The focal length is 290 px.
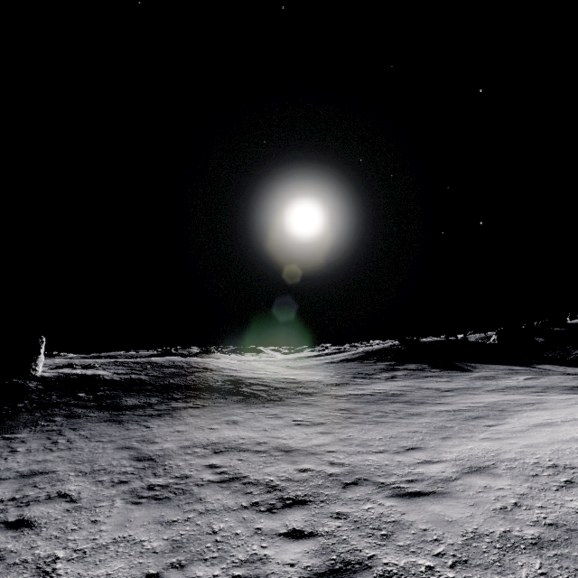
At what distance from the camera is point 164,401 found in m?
16.7

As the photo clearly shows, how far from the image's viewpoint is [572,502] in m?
4.51

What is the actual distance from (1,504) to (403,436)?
1071 centimetres

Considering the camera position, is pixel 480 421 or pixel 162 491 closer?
pixel 162 491

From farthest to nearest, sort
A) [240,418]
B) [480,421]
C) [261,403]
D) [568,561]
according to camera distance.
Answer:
[261,403], [240,418], [480,421], [568,561]

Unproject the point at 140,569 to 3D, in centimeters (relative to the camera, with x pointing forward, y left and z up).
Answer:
(439, 226, -426)

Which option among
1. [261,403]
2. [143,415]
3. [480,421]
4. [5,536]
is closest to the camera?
[5,536]

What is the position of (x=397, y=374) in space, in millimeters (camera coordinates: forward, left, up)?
(23062, -8684, -6811)

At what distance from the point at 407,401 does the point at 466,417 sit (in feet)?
12.9

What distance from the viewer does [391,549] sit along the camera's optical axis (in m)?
4.25

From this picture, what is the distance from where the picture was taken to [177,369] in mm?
25234

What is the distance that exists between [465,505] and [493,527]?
720 millimetres

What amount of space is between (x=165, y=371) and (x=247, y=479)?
65.1 ft

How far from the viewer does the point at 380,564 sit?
3.98m

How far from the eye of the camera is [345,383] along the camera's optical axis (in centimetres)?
2047

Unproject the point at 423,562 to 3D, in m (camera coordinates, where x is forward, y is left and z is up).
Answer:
(3.92, -1.82, -3.70)

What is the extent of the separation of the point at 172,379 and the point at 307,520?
18900mm

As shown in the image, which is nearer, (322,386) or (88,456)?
(88,456)

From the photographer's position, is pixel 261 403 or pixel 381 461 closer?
pixel 381 461

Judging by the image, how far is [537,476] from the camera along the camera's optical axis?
555cm

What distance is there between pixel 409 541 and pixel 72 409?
17477mm

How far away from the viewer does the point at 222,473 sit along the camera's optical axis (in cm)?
770

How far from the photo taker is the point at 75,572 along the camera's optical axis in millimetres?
4438
